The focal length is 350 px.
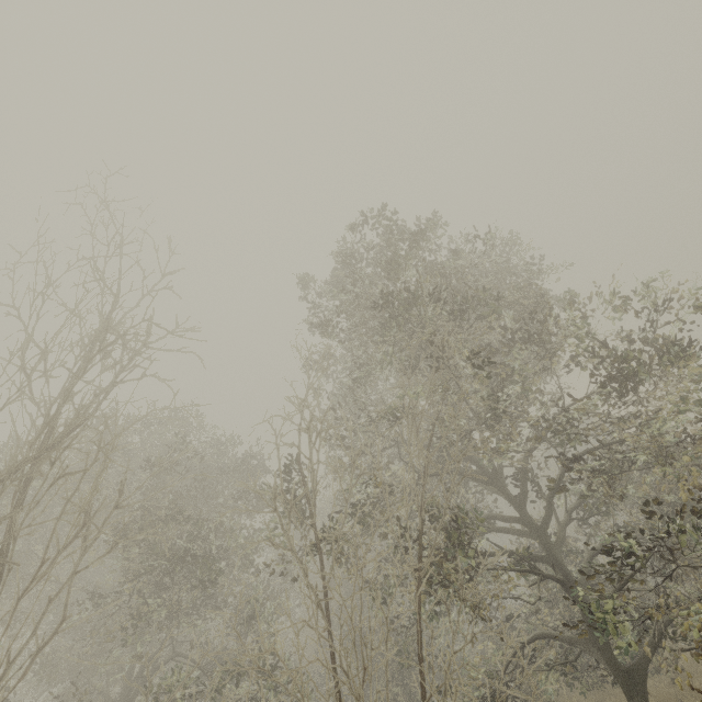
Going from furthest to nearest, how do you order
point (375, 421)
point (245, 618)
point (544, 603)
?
1. point (544, 603)
2. point (245, 618)
3. point (375, 421)

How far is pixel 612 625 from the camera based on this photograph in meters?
6.05

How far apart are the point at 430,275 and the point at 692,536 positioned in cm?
693

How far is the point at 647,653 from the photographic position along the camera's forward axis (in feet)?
19.5

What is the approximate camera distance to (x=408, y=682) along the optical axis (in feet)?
44.7

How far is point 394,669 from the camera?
13.7m

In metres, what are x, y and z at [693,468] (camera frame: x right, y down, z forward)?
(5.92, 2.04, 6.06)

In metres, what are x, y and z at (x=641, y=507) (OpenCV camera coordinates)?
(8.11, 4.37, 9.81)

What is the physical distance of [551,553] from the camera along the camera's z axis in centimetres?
927

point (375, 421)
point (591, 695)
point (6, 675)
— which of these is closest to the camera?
point (6, 675)

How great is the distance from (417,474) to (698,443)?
6040 mm

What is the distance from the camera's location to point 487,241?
9.31m

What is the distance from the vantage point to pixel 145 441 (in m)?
14.6

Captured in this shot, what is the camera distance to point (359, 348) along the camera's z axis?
10.5 metres

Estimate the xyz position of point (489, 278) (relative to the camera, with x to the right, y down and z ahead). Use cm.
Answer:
(440, -231, 1112)

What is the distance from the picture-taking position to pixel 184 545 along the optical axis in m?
9.77

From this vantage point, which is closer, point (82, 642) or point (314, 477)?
point (314, 477)

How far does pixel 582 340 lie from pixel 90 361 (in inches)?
395

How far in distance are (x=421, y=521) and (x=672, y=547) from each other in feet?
13.1

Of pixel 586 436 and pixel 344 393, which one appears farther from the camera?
pixel 344 393

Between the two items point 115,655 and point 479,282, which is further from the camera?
point 115,655

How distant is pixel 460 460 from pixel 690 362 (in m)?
4.74
